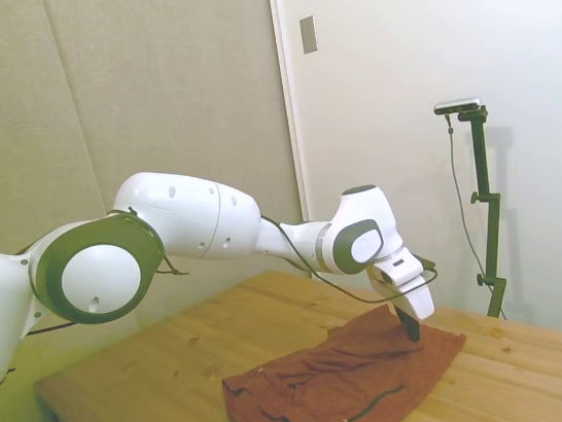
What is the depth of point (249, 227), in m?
0.545
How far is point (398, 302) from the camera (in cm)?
78.3
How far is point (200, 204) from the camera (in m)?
0.504
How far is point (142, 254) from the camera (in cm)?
42.2
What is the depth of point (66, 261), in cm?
37.9
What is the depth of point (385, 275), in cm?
73.3
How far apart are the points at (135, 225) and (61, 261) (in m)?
0.080
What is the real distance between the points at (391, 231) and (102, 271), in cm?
48.5
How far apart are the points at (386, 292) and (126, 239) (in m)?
0.542
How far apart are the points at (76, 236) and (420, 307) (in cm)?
53.8
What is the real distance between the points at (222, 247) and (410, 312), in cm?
38.5
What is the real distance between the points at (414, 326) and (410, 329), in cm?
1.1
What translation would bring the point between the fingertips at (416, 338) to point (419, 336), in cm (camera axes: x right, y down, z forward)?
0.4, -0.7, -1.0
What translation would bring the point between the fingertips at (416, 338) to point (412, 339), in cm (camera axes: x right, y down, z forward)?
-1.1, -0.1, -1.0
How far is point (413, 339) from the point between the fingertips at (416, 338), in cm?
1.7
